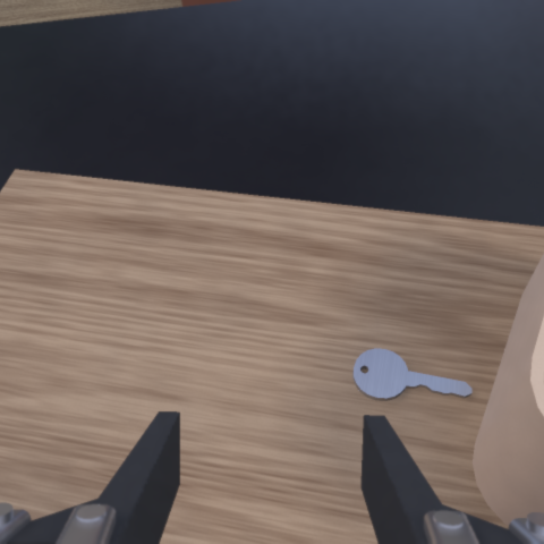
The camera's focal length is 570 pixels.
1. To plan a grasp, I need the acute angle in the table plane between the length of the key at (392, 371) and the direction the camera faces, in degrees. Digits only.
80
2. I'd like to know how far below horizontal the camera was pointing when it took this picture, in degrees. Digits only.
54
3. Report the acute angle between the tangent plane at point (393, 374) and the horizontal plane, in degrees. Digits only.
0
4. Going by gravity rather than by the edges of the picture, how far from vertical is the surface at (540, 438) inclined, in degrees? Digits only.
0
